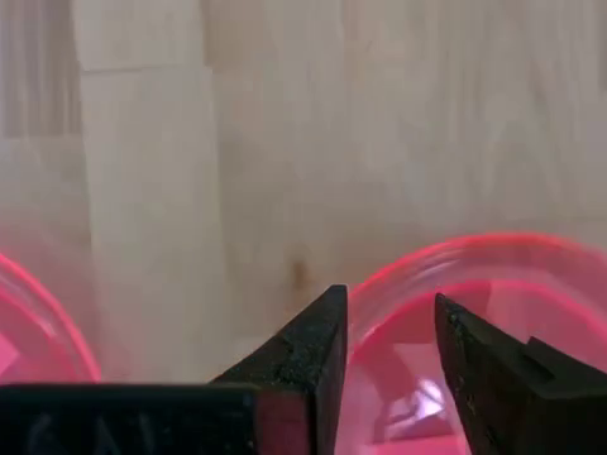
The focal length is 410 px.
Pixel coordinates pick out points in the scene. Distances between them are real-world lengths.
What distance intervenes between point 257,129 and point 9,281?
11.2 centimetres

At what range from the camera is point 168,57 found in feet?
0.520

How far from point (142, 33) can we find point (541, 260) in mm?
171

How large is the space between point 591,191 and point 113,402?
165mm

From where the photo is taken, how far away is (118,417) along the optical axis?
0.039 metres

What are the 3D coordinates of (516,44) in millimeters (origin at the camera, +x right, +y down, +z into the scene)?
(79, -68, 144)

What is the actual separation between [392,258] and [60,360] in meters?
0.135

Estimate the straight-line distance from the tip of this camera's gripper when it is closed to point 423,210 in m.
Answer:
0.054

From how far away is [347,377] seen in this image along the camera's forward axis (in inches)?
6.14

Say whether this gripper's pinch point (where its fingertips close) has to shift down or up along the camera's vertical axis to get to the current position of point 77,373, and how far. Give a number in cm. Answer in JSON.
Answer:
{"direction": "down", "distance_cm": 3.8}

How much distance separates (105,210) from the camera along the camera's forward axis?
0.539 ft

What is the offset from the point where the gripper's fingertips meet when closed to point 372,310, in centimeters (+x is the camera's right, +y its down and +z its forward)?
(0.4, 1.2, 4.6)

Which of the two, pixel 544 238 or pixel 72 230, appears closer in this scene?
pixel 544 238

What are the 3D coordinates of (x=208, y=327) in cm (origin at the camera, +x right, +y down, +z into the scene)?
(-3.6, 3.9, 16.2)

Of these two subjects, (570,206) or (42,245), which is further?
(42,245)

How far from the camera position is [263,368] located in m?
0.065

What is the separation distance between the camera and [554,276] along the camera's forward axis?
0.470 feet

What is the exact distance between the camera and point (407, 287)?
0.152 metres

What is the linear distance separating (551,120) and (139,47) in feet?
0.513

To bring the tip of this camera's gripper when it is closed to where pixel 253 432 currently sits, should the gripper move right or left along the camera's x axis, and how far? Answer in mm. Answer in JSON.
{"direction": "left", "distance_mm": 27}

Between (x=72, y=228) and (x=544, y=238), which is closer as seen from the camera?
(x=544, y=238)

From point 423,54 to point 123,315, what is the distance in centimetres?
15.0

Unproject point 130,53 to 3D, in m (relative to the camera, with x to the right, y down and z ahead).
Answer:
(-0.064, -0.065, 0.160)

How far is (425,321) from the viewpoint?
15.2 centimetres

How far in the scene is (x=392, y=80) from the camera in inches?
5.86
